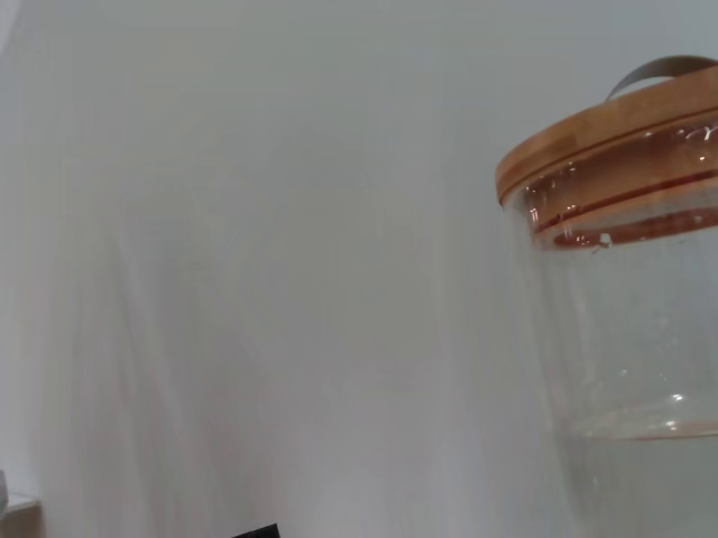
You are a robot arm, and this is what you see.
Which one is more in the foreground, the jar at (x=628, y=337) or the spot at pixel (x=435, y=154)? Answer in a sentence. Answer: The jar at (x=628, y=337) is nearer.
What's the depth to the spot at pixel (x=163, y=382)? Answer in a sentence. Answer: I'd estimate 23.3in.
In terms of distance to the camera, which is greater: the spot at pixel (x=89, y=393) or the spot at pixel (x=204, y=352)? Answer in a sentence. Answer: The spot at pixel (x=89, y=393) is further.
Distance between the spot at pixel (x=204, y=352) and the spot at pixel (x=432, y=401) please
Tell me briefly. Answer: Straight line: 9.3in.
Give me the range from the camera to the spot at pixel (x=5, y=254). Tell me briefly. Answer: Close to 33.6in.
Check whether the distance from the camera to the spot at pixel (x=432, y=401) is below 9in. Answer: no
